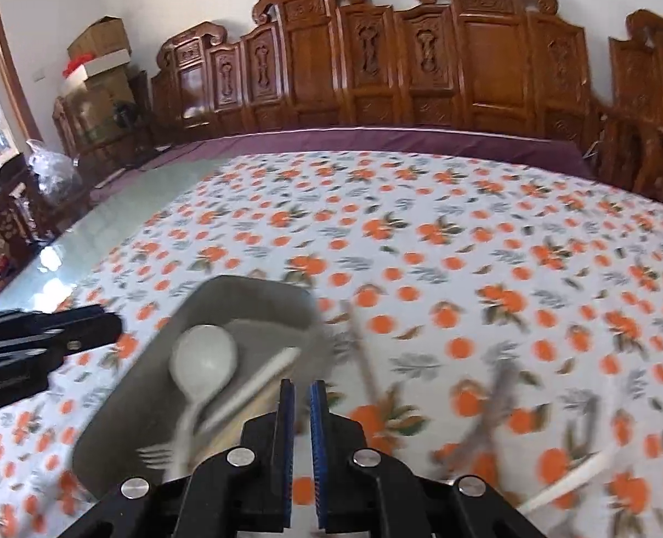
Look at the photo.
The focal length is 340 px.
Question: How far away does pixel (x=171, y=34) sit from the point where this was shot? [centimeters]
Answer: Approx. 139.2 cm.

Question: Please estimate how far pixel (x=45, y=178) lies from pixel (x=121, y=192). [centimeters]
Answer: Approx. 112.8 cm.

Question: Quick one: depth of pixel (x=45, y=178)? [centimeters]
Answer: Approx. 131.3 cm.

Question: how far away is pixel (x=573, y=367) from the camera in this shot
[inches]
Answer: Approx. 8.5 in.

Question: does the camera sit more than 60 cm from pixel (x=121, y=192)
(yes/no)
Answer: Yes.

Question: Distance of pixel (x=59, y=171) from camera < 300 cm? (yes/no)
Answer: Yes.

